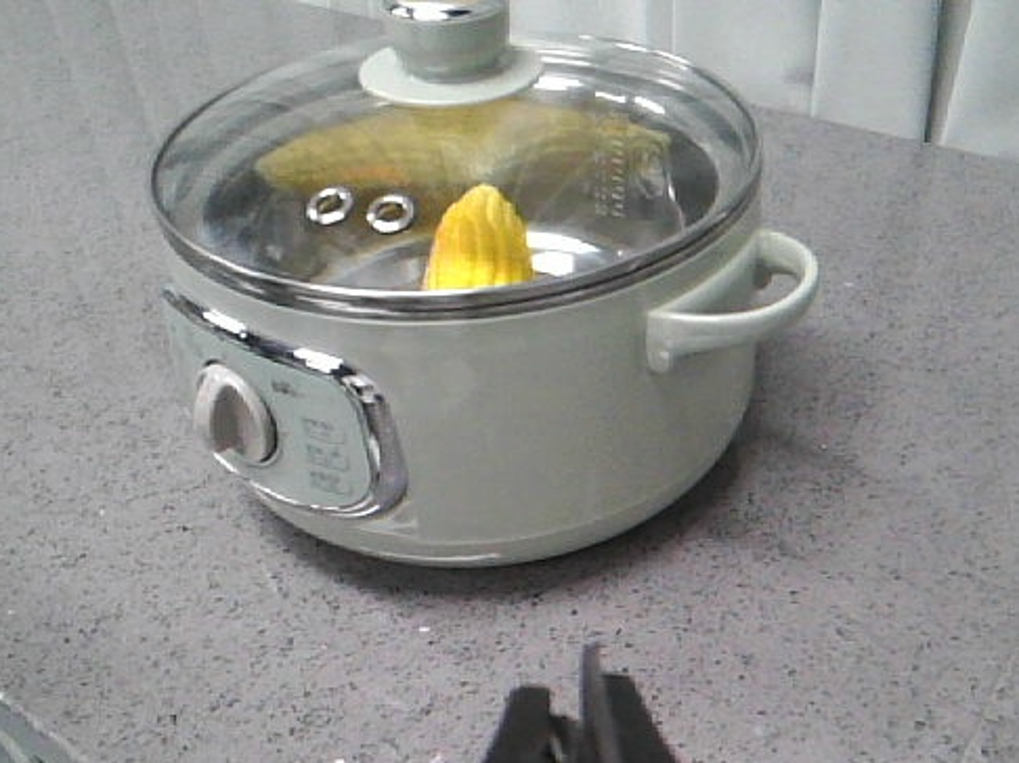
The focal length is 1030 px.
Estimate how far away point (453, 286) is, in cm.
41.8
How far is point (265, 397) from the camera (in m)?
0.357
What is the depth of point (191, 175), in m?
0.415
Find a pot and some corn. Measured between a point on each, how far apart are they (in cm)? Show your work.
Pot: at (451, 409), depth ≈ 34.7 cm
Corn: at (481, 246), depth ≈ 42.5 cm
Gap in the image plane ≈ 7.3 cm
Depth gap = 42.5 − 34.7 = 7.8 cm
Total distance = √(gap in the image plane² + depth gap²) = √(7.3² + 7.8²) = 10.7 cm
